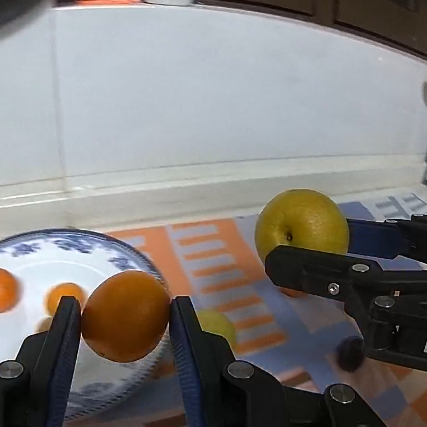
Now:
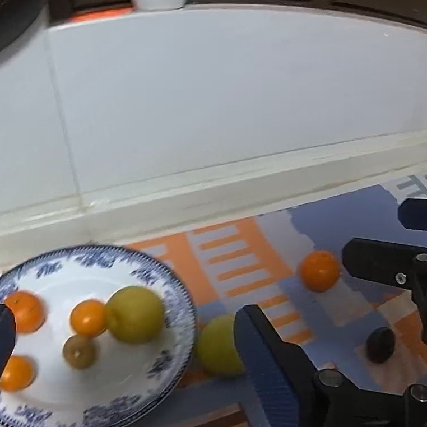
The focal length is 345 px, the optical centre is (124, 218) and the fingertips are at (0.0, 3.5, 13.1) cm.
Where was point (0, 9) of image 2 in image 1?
out of view
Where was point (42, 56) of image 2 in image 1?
[46, 36]
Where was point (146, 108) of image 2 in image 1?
[140, 100]
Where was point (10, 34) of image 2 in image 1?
[17, 8]
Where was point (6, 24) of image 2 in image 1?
out of view
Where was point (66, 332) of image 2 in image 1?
[39, 313]
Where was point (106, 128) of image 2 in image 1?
[99, 114]
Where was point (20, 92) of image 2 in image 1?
[18, 68]
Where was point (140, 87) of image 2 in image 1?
[137, 78]
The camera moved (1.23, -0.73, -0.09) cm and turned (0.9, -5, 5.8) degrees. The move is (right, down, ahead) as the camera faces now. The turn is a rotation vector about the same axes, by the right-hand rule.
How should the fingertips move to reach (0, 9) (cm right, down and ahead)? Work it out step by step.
In image 1: out of view, so can't triangulate
Depth by eye ~ 23.8 cm
Right of the camera ~ -10.4 cm
Down from the camera ~ -17.6 cm
From the fingertips = (right, down, depth) - fingertips = (-10.4, -17.6, 23.8) - (0.0, 3.5, 13.1) = (-10.4, -21.1, 10.7) cm
Is that point where the fingertips would close? no
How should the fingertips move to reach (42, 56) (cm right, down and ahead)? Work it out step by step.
In image 1: (46, 36)
Lens distortion: too large to triangulate
Depth by eye ~ 30.0 cm
Right of the camera ~ -7.8 cm
Down from the camera ~ -15.6 cm
From the fingertips = (right, down, depth) - fingertips = (-7.8, -15.6, 30.0) - (0.0, 3.5, 13.1) = (-7.8, -19.1, 16.9) cm
Is that point where the fingertips would close? no
